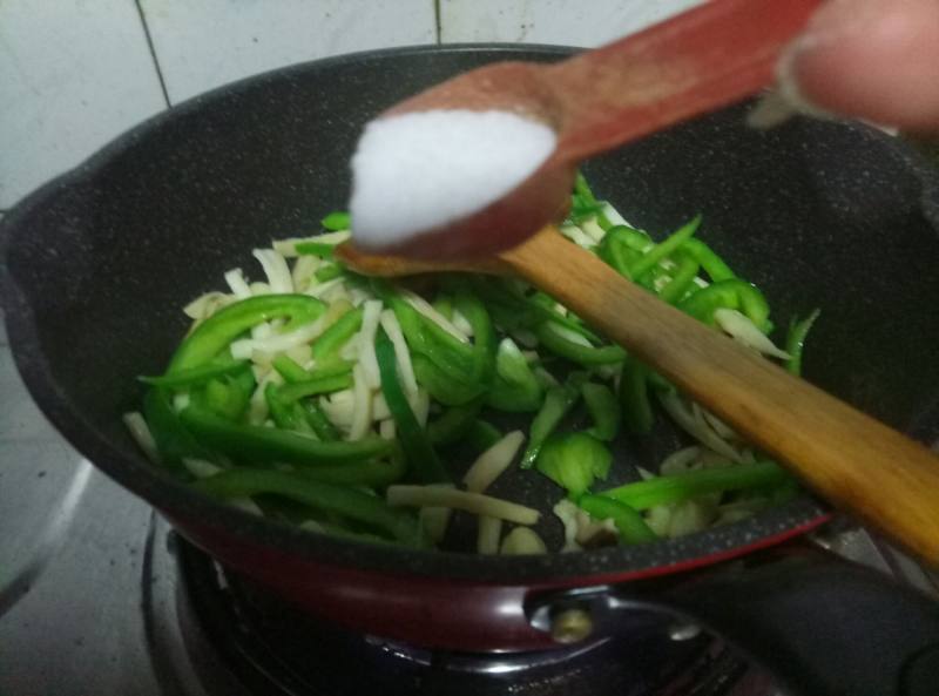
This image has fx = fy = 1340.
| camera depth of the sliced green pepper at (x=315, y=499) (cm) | 37.2 |
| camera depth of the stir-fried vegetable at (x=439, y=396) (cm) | 42.0 |
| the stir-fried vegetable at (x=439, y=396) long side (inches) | 8.0 |
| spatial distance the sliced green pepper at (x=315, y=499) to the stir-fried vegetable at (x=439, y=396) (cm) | 6.4 |
